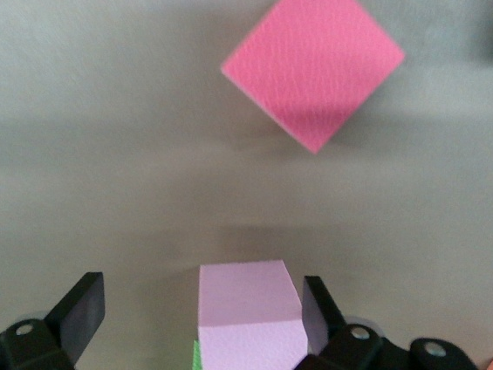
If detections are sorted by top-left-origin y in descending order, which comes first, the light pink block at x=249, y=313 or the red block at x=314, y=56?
The light pink block.
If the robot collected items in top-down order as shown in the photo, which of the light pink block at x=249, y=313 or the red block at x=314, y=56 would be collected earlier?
The red block.
